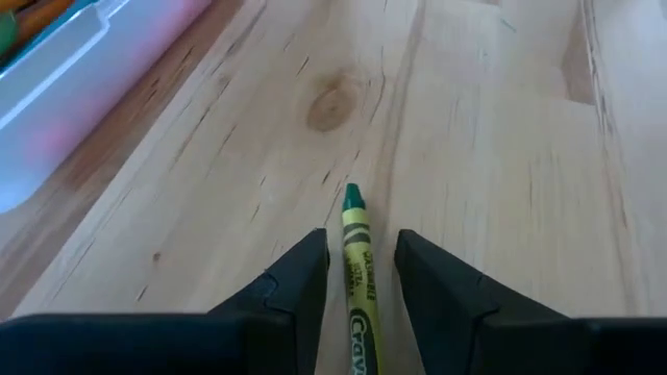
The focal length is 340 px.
Operator: How far does pixel (355, 219) sit from pixel (480, 72) in centimetres?
Robot: Roughly 9.6cm in a straight line.
Operator: Tell me how far into the scene the green crayon seen at (355, 225) sits, measured from the camera. (Unit: centimetres)
Robot: Looks like 11.2cm.
Operator: For this image, determine the depth of pixel (576, 191). (Unit: centimetres)
Robot: It's roughly 12.7cm from the lens.
Operator: How far off is pixel (554, 288) from whoever took this picture in centimetres?
Robot: Depth: 11.1cm.
